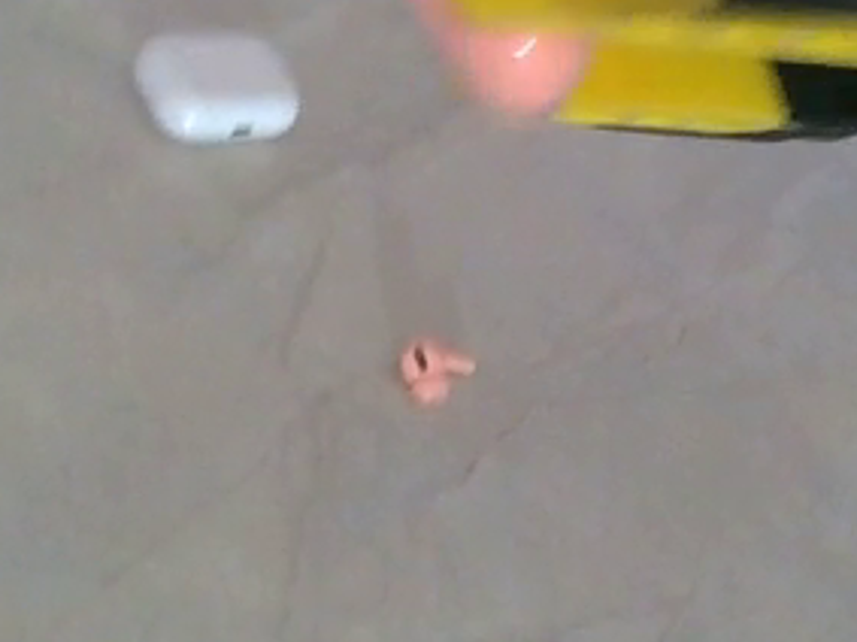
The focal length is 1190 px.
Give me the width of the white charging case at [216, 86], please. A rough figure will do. 57 mm wide.
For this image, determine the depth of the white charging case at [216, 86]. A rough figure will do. I'd estimate 433 mm.
